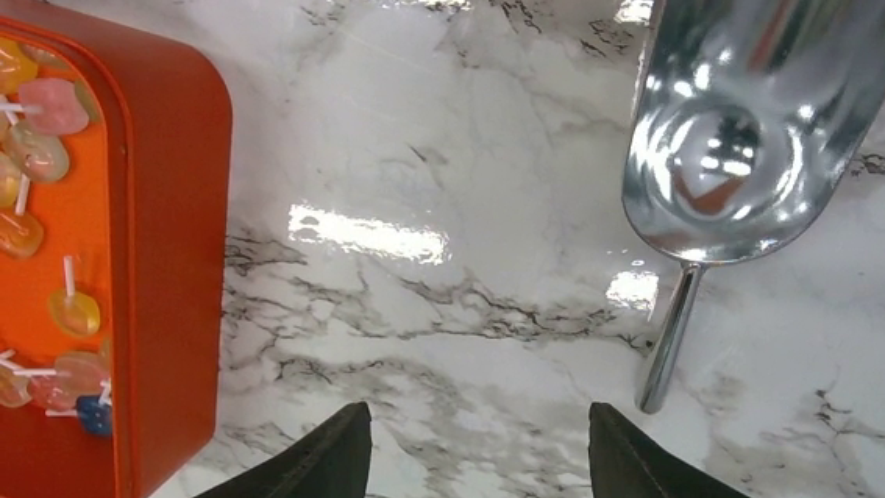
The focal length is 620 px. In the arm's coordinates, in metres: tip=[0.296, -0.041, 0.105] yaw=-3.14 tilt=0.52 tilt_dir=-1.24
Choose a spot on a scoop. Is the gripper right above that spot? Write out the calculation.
Scoop: pixel (774, 56)
Spot straight below the gripper: (531, 298)
Offset right in the image ≈ 0.070 m
Offset up in the image ≈ 0.082 m
Image right, in the arm's axes = (cos(yaw), sin(yaw)) = (cos(-3.14), sin(-3.14)) = (-1.000, -0.002)
Image up, in the arm's axes = (-sin(yaw), cos(yaw)) = (0.002, -1.000)
Move = offset right × image right + offset up × image up = 0.070 × (-1.000, -0.002) + 0.082 × (0.002, -1.000) = (-0.070, -0.082) m
Goal = tip + move = (0.296, -0.041) + (-0.070, -0.082) = (0.226, -0.123) m
Distance to move = √((-0.070)² + (-0.082)²) = 0.108 m
Lined up (within 0.02 m)? 0.108 ≥ 0.02, so no
